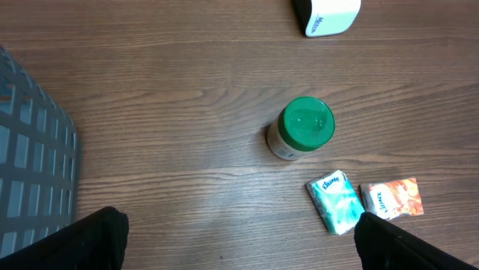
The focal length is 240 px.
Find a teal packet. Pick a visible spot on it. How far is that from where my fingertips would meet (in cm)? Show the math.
Where the fingertips would meet: at (237, 222), depth ~ 9.5 cm
Teal packet: at (337, 201), depth ~ 32.5 cm
Ahead = object depth - fingertip depth = 32.5 - 9.5 = 23.0 cm
Right of the fingertips ~ 13.1 cm
Down from the fingertips ~ 5.4 cm
Distance = sqrt(ahead**2 + right**2 + down**2) = sqrt(23.0**2 + 13.1**2 + 5.4**2) = 27.0 cm
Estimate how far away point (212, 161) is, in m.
0.348
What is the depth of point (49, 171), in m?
0.240
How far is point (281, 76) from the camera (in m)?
0.402
